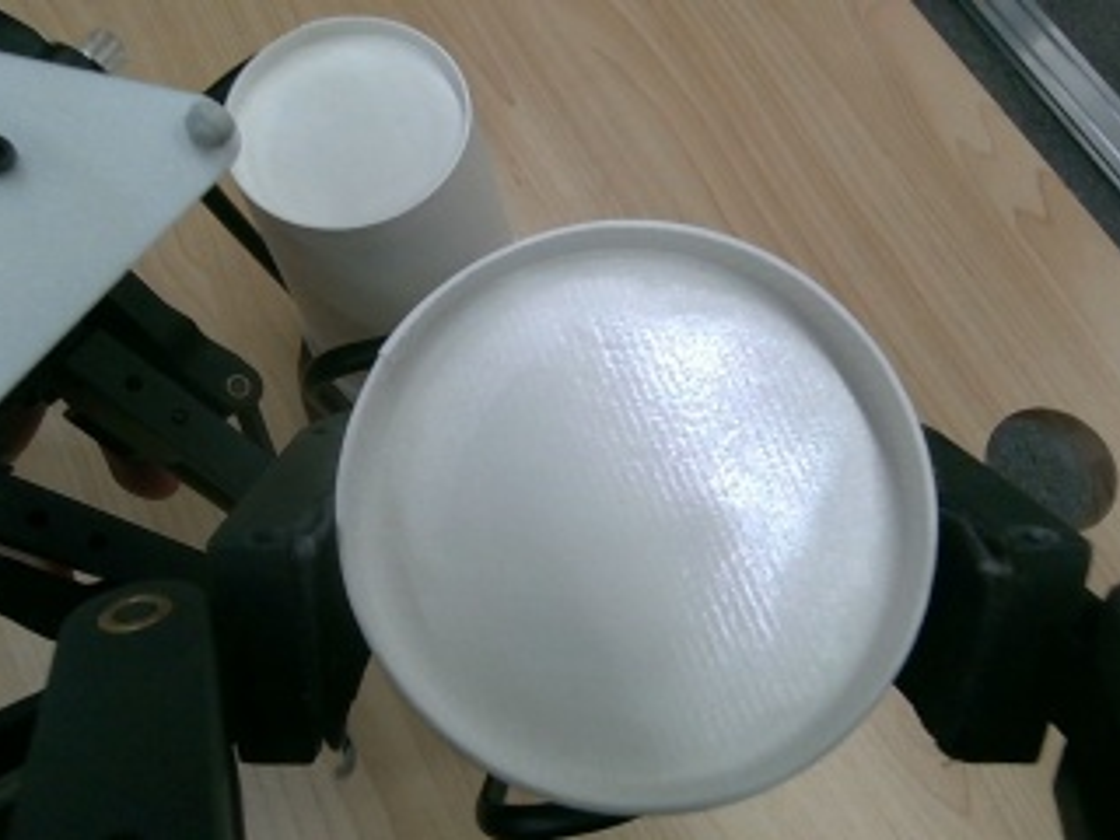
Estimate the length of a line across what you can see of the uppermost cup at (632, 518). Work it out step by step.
Physical size: about 5.7 cm
Edge pixels: (337, 518), (936, 518)
Apparent size = 936 - 337 = 599 px
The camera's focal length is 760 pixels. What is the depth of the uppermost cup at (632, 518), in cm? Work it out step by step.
Distance from the camera = focal length * physical size / apparent size = 760 * 5.7 / 599 = 7.2 cm
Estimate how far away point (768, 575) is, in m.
0.073
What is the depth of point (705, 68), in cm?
34.3
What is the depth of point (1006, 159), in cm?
32.8
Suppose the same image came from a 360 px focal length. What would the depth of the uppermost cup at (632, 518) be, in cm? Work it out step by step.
Distance from the camera = focal length * physical size / apparent size = 360 * 5.7 / 599 = 3.4 cm
